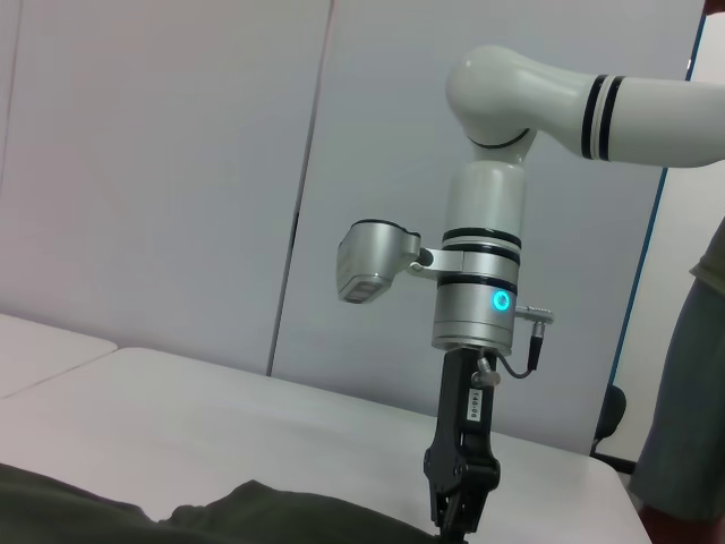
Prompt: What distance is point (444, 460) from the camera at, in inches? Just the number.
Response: 18.2

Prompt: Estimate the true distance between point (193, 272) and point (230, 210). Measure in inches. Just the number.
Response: 3.6

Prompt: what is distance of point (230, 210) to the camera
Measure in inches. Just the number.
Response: 33.0

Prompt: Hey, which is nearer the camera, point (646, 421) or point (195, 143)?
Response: point (195, 143)

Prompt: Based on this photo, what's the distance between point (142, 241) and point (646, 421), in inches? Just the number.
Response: 87.8

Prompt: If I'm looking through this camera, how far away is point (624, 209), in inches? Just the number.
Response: 29.9

